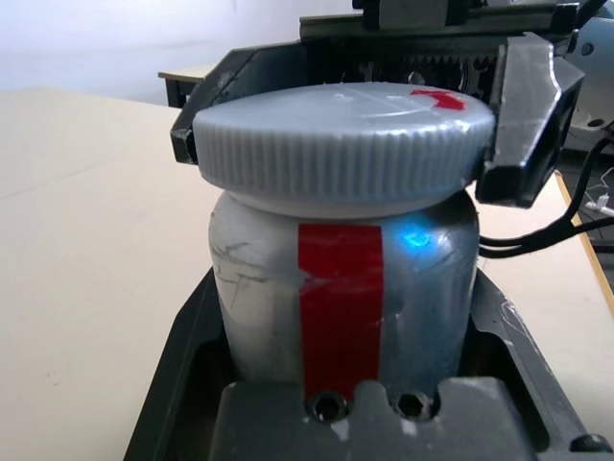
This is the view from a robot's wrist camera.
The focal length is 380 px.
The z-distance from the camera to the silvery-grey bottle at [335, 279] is 62mm.
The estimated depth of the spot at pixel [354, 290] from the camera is 63mm.
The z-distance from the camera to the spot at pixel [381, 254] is 62mm.
